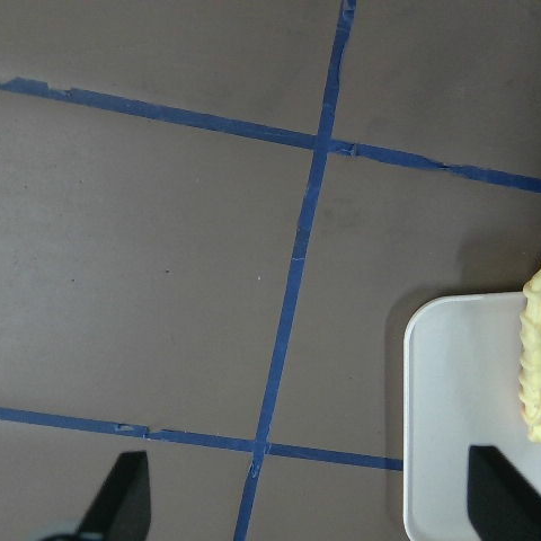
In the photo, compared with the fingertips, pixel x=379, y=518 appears lower.
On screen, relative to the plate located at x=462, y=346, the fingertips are lower.
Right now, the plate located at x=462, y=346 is 11.1 inches from the gripper tips.
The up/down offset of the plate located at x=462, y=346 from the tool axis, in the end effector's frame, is 1.1 inches down.
